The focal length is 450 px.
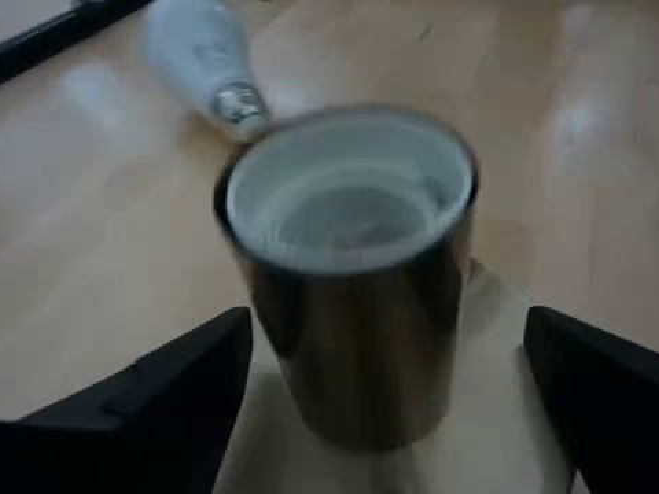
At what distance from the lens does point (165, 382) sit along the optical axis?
0.068 meters

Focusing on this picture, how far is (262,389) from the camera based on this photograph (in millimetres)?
131

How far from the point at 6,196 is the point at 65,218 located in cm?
4.7

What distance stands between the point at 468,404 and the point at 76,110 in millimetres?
289

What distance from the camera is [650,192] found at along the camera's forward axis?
0.164m

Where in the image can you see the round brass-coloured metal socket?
[350, 268]

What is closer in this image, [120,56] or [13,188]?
[13,188]

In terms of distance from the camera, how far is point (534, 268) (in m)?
0.147

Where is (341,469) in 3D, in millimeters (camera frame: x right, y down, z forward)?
(3, 57, 112)

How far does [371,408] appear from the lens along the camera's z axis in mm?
101

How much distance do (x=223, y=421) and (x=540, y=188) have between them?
147 millimetres

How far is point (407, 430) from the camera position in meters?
0.110

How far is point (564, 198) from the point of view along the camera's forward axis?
0.551 ft

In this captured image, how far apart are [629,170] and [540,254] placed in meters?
0.063

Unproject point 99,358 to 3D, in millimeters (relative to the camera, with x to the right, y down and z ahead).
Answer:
(-75, 37, 148)

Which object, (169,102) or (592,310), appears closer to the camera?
(592,310)

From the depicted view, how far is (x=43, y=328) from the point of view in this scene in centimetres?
16.0
